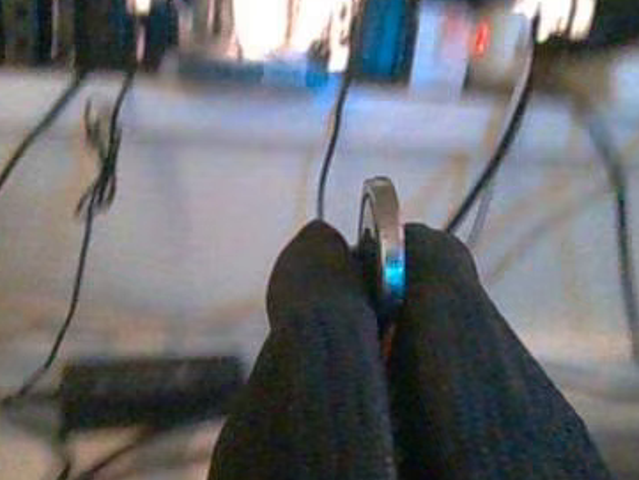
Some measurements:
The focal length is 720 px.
The nearer to the camera, of pixel (608,84) and pixel (287,339), is pixel (287,339).
From the look of it, pixel (399,140) is five hundred twenty-nine millimetres from the camera.
Going straight from pixel (478,440) to pixel (399,140) covers four hundred seventy-eight millimetres.
Compared with pixel (413,440), pixel (588,317) is farther from the lens by five hundred thirty-four millimetres.
Pixel (376,303) has a depth from the camera of eighty-two millimetres.
Pixel (588,317) and pixel (376,303) sit about five hundred sixty-six millimetres from each other.
